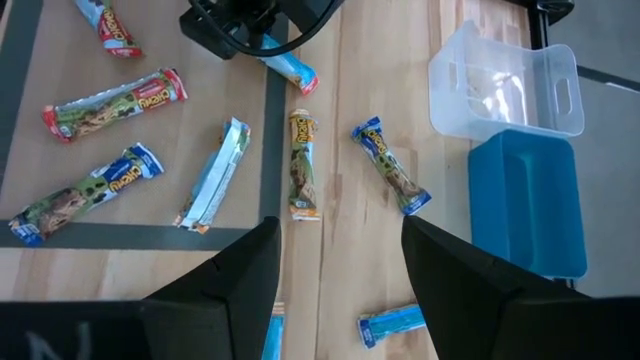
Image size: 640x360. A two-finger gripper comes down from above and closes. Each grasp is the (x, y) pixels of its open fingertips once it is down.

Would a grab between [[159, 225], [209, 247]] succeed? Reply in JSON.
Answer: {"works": false, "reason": "slips"}

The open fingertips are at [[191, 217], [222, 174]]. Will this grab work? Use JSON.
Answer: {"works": false, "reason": "too_narrow"}

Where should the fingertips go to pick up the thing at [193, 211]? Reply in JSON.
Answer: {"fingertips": [[194, 162], [240, 184]]}

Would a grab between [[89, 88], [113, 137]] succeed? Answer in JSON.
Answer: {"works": true}

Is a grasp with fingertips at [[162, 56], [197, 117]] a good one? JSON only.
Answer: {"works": false, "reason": "slips"}

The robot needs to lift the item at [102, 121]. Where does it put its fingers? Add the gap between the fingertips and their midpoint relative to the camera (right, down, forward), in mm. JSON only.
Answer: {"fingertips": [[107, 79], [133, 127]], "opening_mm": 60, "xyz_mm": [-211, -80, 345]}

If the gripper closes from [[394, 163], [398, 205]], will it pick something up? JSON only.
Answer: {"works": false, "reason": "slips"}

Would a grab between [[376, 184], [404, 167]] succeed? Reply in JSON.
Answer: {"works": true}

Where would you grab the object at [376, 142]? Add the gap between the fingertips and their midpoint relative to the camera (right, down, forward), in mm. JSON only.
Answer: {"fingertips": [[367, 173], [402, 162]], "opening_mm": 53, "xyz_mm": [87, -14, 420]}

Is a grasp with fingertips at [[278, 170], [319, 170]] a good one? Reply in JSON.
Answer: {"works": true}

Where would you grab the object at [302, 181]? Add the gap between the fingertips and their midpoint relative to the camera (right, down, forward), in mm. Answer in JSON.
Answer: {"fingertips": [[280, 163], [317, 164]], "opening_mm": 45, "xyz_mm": [-22, -18, 389]}

